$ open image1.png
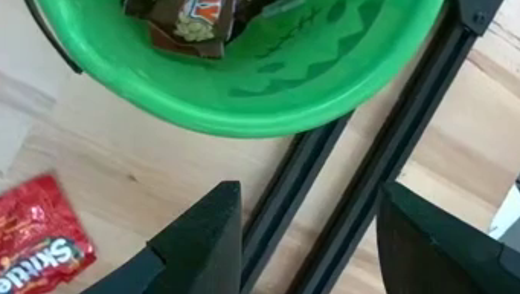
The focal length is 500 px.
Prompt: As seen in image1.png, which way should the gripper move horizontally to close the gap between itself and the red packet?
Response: Left.

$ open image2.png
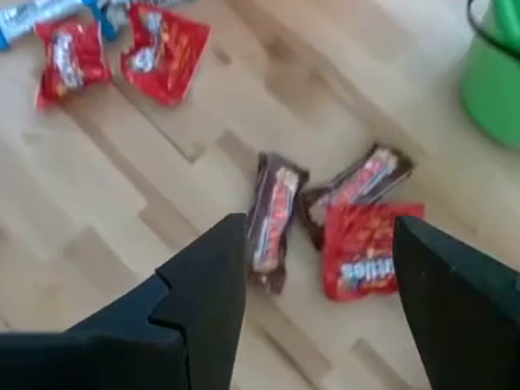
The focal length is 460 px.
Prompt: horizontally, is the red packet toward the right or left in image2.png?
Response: Right.

